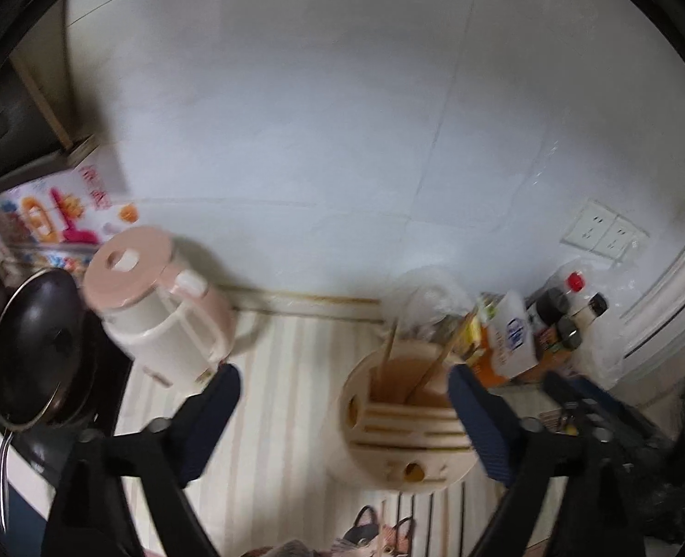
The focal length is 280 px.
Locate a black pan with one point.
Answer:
(37, 343)

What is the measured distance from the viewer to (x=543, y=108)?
0.195 m

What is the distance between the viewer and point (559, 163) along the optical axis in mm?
239

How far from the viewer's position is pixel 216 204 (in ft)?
1.023

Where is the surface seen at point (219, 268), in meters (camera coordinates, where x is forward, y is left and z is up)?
(0.404, 0.189, 0.016)

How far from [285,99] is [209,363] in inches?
13.31

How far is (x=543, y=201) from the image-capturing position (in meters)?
0.285

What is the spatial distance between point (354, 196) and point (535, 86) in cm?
23.7

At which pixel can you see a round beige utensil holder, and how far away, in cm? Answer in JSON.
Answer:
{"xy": [407, 428], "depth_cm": 19.8}

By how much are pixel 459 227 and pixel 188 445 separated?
0.349 meters

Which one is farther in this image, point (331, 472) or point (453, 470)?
point (331, 472)

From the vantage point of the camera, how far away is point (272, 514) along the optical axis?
0.268m

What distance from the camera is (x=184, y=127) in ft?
0.755

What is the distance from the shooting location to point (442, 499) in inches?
11.90

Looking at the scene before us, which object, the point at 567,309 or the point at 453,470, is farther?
the point at 567,309

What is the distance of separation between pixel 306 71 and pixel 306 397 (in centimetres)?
40.6

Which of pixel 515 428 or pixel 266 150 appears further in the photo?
pixel 266 150

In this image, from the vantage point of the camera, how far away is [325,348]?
0.445 meters

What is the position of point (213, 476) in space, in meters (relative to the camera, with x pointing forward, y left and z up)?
(0.287, 0.177, -0.269)
